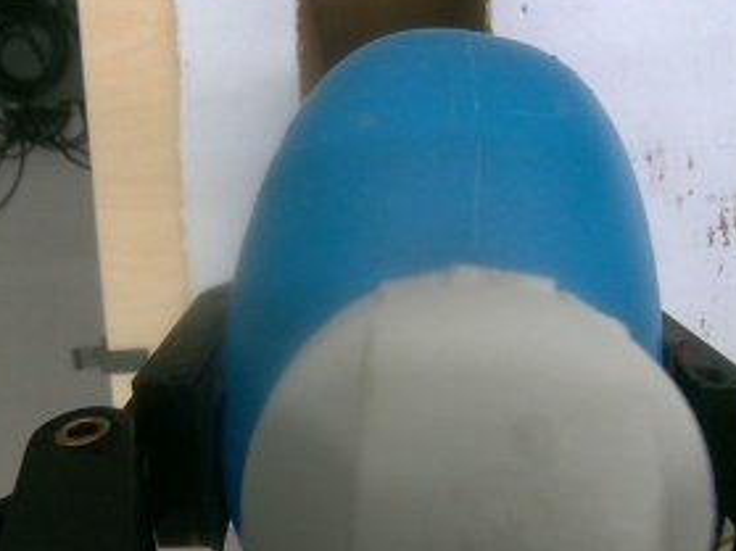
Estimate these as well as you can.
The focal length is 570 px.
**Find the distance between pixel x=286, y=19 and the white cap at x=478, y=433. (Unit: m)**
0.461 m or so.

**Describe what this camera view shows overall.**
A large, smooth, rounded object with a blue part and a pale part fills the middle of the view, with black gripper parts on either side of it. Behind it are white surfaces, a brown opening and a strip of light wood. Dark cables lie in the upper left corner.

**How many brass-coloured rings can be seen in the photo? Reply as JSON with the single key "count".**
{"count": 1}

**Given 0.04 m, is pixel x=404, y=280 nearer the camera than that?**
No.

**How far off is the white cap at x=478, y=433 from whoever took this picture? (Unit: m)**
Approximately 0.053 m.

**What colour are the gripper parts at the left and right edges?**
Black

